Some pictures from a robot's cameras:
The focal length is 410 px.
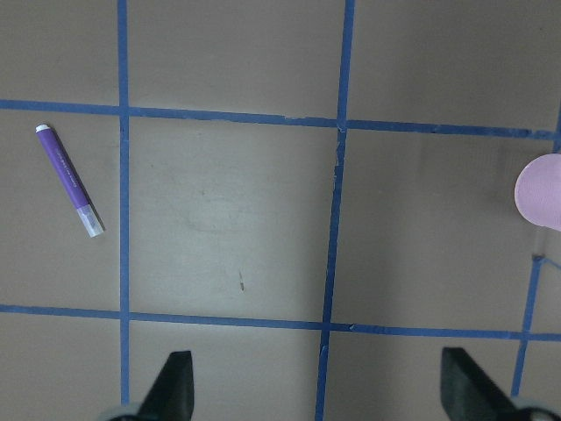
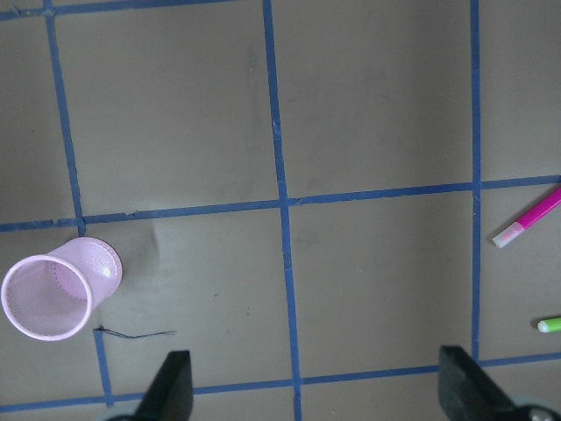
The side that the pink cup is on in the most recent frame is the left.
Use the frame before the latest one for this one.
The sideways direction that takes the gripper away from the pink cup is left.
